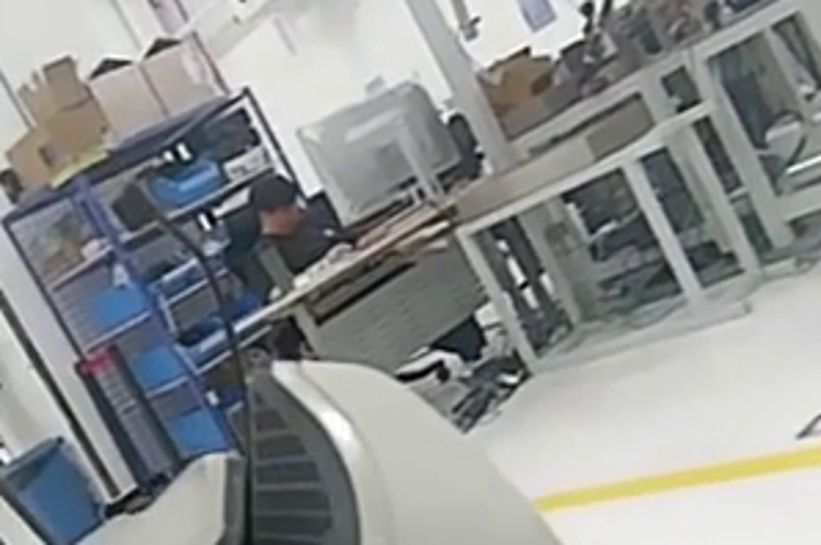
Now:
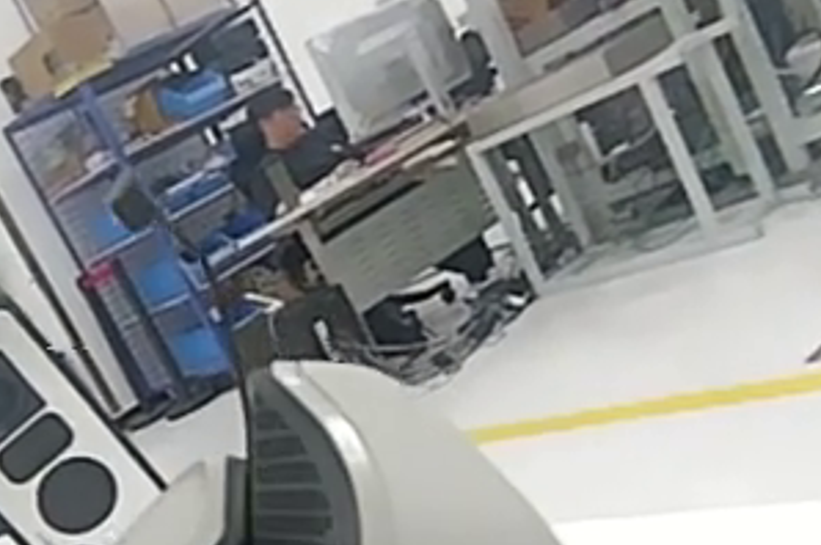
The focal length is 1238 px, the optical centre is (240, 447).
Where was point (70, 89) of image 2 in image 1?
[66, 180]
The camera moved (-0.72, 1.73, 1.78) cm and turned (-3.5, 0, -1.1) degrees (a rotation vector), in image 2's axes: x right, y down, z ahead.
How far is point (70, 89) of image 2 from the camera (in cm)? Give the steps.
Same point in image 1: (66, 180)
Lens distortion: small
Corrected for the turn = (66, 180) rotated by (3.5, 0, 1.1) degrees = (69, 96)
Parallax in y = 96 - 89 = 7 px, too small to triangulate
Depth by eye ≈ 462.4 cm
